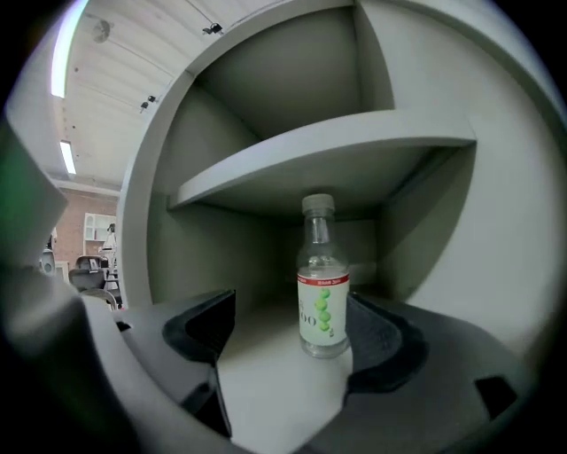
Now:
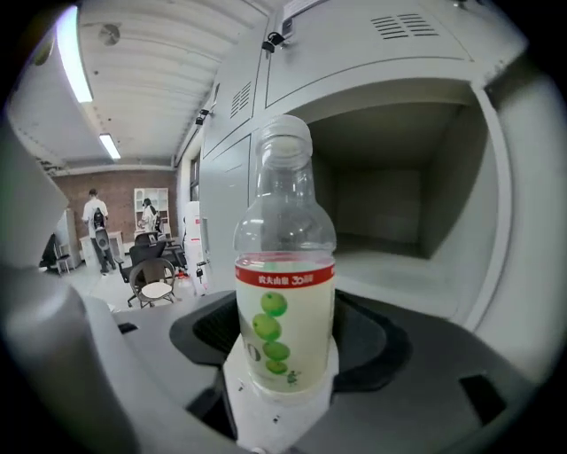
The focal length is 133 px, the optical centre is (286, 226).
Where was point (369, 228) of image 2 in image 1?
hidden
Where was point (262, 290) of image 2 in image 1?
moved
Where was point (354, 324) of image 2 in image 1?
on the gripper
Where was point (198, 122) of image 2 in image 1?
[144, 106]
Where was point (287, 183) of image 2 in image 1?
moved
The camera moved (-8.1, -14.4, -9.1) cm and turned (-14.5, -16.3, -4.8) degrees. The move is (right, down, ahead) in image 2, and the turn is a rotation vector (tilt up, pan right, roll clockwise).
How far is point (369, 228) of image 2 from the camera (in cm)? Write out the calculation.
In image 1: hidden, so can't triangulate
Depth by eye ~ 43.0 cm
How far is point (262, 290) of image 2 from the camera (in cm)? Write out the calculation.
In image 1: it moved, so can't triangulate
Depth by eye ~ 5.6 cm
